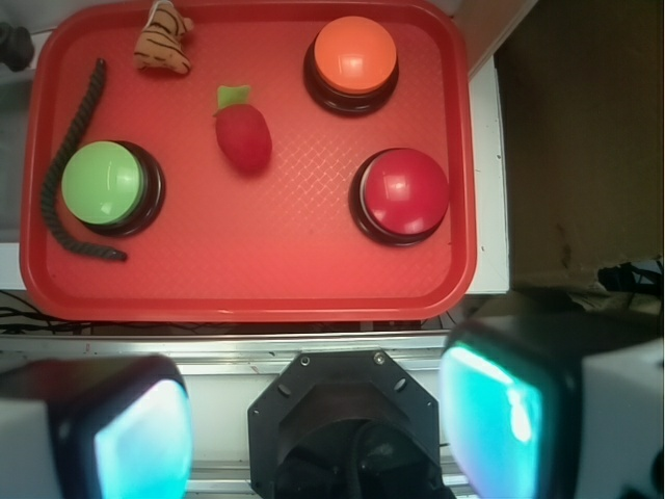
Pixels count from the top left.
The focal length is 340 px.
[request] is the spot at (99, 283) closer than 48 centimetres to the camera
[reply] yes
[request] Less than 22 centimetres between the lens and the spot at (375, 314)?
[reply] no
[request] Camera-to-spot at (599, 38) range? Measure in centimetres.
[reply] 23.0 centimetres
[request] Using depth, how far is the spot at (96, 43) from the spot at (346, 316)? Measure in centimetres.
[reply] 34.3 centimetres
